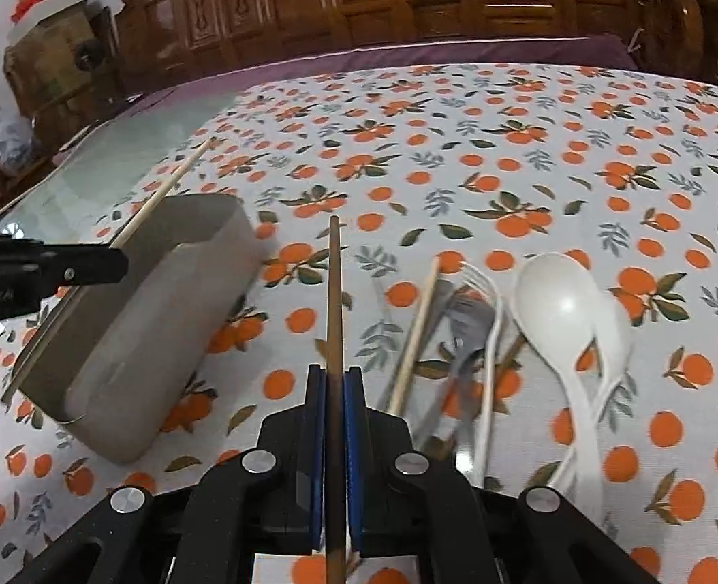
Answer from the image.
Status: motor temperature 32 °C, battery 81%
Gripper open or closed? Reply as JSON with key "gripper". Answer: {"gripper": "closed"}
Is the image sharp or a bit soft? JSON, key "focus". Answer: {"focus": "a bit soft"}
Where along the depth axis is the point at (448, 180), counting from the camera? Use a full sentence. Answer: From where the picture was taken, the point at (448, 180) is about 347 millimetres away.
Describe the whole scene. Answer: A black gripper holds a thin brown stick over a table covered with a white cloth printed with orange fruit and leaves. An open greyish container is on the left, with a light wooden stick above it held by another black gripper. Spoons, forks and more sticks lie on the right, and carved brown wooden furniture is in the background.
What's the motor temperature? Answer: The motor temperature is 32 °C.
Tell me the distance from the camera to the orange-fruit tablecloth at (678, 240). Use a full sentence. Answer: The distance between the lens and the orange-fruit tablecloth at (678, 240) is 239 millimetres.
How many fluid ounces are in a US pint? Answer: 16 fluid ounces
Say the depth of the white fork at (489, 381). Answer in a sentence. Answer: The distance from the camera to the white fork at (489, 381) comes out to 207 millimetres.
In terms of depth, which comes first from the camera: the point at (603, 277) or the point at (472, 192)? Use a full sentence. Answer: Comparing the point at (603, 277) and the point at (472, 192), the smaller distance from the camera belongs to the point at (603, 277).
